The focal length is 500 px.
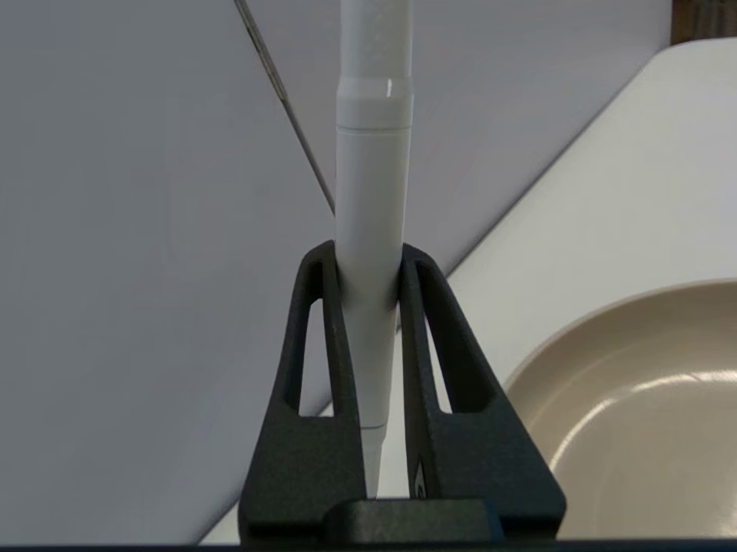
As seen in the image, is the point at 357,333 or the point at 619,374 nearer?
the point at 357,333

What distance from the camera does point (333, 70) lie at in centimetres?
26.1

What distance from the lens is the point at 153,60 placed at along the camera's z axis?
20.1cm

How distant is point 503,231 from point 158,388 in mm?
264

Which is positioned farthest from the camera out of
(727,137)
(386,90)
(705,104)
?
(705,104)

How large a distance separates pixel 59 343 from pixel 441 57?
264 millimetres

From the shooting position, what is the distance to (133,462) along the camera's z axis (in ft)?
0.764

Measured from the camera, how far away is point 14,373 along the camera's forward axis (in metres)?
0.190

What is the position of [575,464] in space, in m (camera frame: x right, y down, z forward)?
(0.091, 0.084, 0.224)

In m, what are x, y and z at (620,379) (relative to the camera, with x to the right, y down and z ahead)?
(0.120, 0.050, 0.244)

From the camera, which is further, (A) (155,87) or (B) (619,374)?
(B) (619,374)

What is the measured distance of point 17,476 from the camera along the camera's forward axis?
19.8 centimetres

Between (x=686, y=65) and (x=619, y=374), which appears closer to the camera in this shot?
(x=619, y=374)

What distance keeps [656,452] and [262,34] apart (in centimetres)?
25.6

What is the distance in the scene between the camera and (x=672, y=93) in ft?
1.420

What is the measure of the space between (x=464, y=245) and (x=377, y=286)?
10.36 inches

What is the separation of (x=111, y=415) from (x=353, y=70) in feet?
0.653

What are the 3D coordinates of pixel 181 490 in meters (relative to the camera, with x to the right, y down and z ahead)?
(-0.100, 0.114, 0.254)

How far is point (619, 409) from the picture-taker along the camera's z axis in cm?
23.6

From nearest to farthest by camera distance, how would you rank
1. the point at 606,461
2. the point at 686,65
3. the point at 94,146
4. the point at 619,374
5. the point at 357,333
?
1. the point at 357,333
2. the point at 94,146
3. the point at 606,461
4. the point at 619,374
5. the point at 686,65

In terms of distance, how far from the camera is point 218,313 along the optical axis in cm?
24.8

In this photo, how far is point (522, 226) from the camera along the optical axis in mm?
374

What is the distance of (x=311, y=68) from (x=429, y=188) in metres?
0.116
